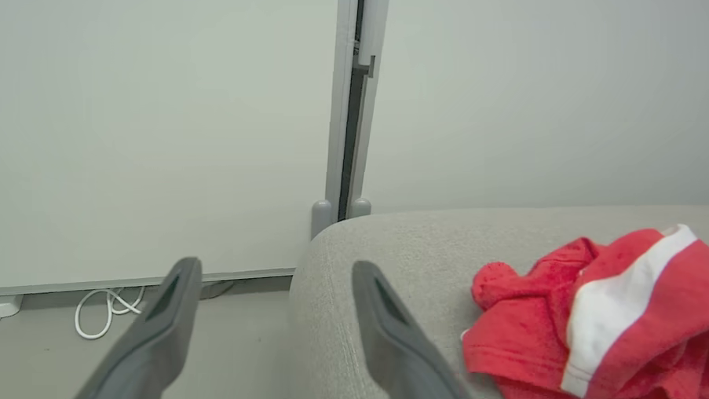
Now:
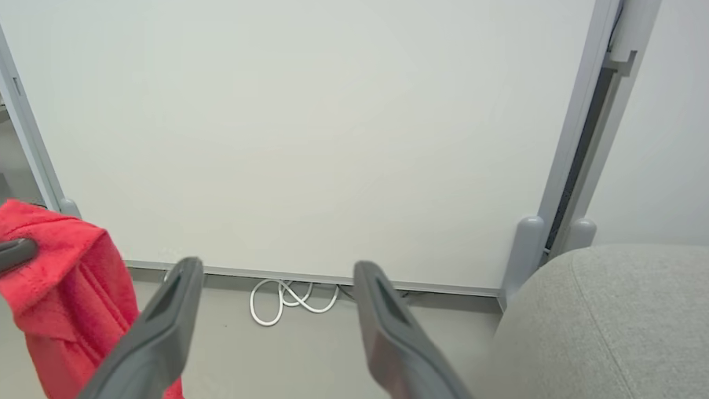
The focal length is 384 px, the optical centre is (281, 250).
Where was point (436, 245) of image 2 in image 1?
[249, 234]
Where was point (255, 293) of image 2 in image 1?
[81, 306]
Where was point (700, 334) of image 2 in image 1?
[396, 278]
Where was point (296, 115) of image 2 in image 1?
[86, 118]
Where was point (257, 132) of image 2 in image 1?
[47, 136]
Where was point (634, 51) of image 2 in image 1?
[373, 56]
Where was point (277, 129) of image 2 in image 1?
[69, 132]
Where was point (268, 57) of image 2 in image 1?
[44, 58]
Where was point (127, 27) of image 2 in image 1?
out of view
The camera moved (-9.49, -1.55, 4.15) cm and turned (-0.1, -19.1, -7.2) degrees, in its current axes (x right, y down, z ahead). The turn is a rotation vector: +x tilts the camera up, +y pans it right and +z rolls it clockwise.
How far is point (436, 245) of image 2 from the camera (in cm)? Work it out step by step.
Match in image 1: (249, 234)
Lens distortion: small
Corrected for the turn = (249, 234) rotated by (0.1, 19.1, 7.2) degrees = (381, 237)
Parallax in x = 381 - 436 = -55 px
Pixels from centre = 381 - 281 = 100 px
Depth = (focal length * move right - pixels from centre * move ahead) / parallax = (384 * (-9.49) - 100 * 4.15) / (-55) = (-3644.16 - 415) / (-55) = -4059.16 / (-55) = 73.8 cm
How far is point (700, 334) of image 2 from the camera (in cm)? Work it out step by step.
Match in image 1: (396, 278)
Lens distortion: too large to triangulate
Depth ≈ 26.7 cm
